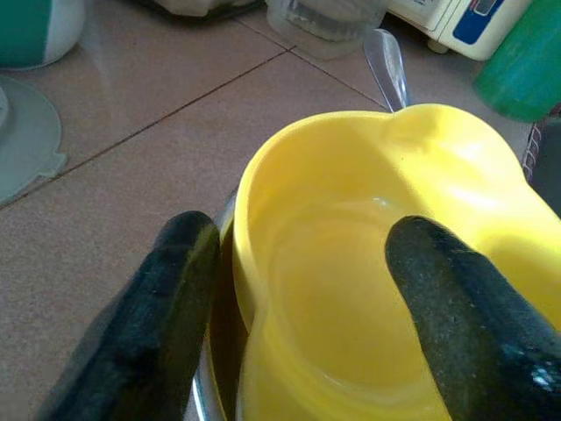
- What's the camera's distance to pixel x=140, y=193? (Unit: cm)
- 16.4 cm from the camera.
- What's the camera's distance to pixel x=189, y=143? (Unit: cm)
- Its depth is about 18.9 cm.
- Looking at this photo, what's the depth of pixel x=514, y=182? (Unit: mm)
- The depth is 134 mm.
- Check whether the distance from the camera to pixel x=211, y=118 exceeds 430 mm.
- no
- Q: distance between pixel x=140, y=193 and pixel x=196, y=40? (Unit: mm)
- I'd say 137 mm.
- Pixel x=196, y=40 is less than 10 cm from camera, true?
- no
